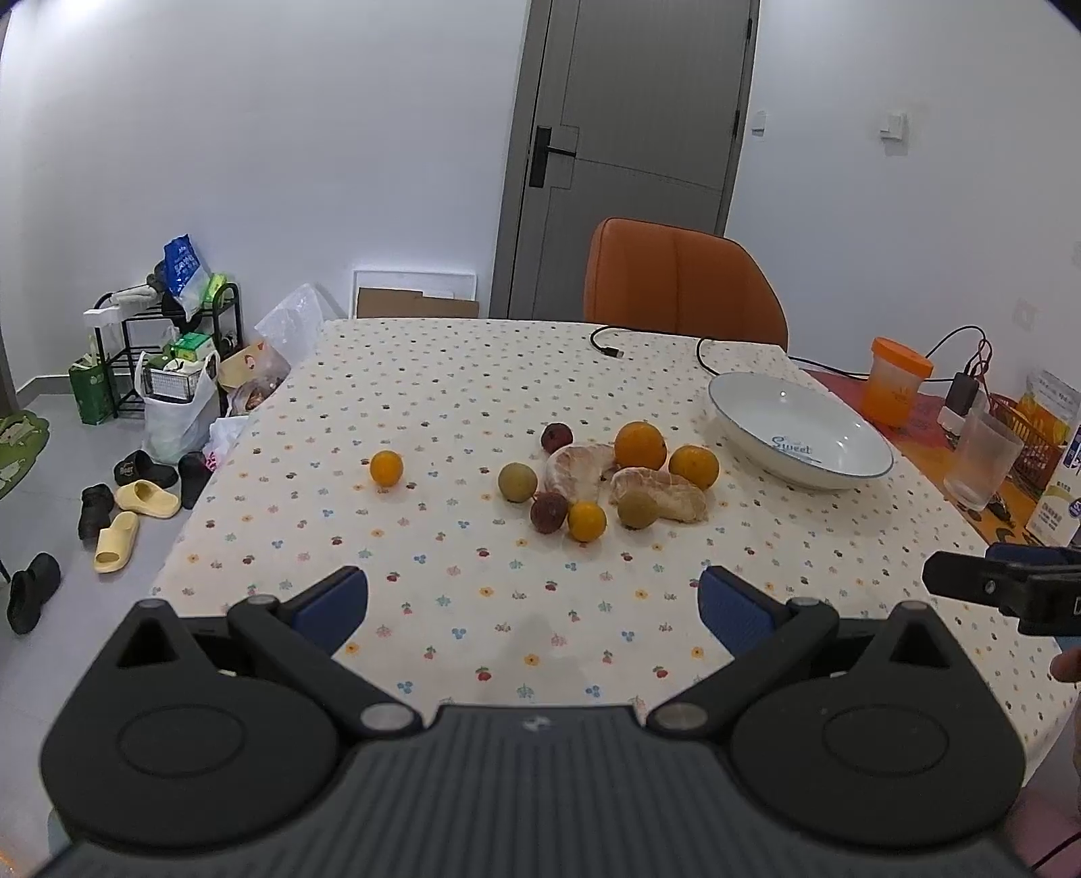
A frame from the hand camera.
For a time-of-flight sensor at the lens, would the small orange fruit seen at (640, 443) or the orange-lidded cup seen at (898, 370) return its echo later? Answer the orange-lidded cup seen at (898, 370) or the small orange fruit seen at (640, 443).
The orange-lidded cup.
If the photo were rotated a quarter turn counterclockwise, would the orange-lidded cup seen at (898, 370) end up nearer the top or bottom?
Top.
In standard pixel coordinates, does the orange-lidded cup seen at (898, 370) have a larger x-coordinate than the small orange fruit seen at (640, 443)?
Yes.
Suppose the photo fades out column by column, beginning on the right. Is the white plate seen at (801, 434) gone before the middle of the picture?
Yes.
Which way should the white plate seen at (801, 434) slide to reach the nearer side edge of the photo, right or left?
Right.
